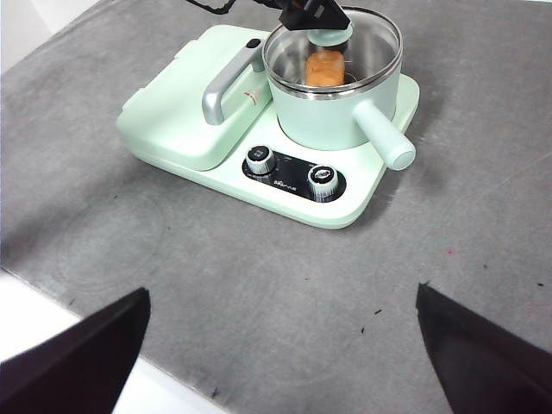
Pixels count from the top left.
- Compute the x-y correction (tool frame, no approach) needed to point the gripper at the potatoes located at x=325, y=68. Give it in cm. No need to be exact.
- Right by 5 cm and up by 6 cm.
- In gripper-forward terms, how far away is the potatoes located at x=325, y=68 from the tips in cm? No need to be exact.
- Roughly 36 cm.
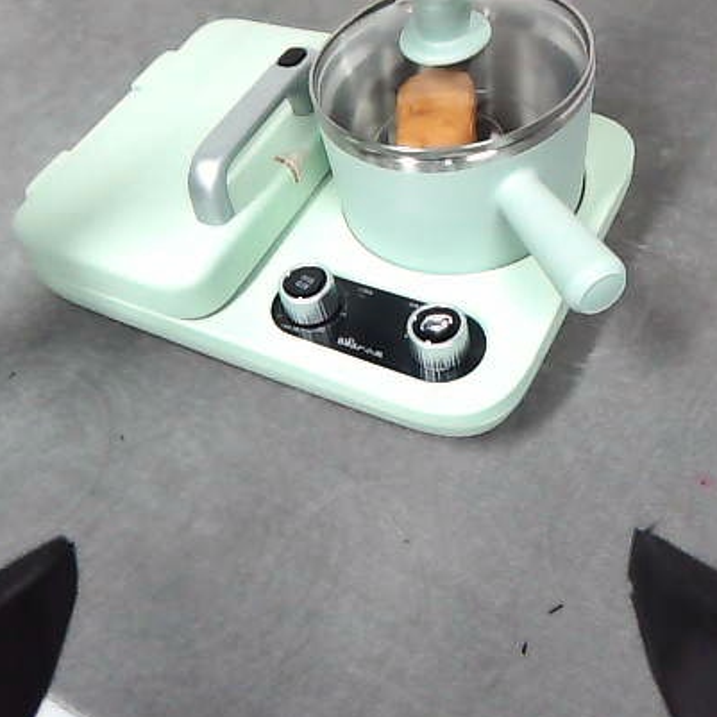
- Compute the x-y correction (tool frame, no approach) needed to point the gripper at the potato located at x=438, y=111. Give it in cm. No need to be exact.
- Right by 5 cm and up by 4 cm.
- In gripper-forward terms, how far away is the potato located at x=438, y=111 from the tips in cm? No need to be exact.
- Roughly 35 cm.
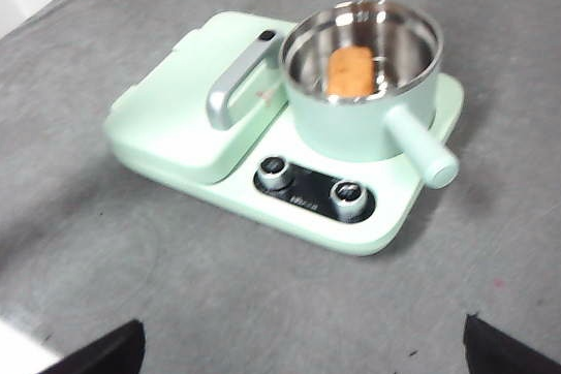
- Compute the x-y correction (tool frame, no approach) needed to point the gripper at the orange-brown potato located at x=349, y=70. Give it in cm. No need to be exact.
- Right by 4 cm and up by 5 cm.
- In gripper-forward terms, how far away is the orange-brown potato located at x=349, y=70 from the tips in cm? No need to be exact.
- Roughly 36 cm.
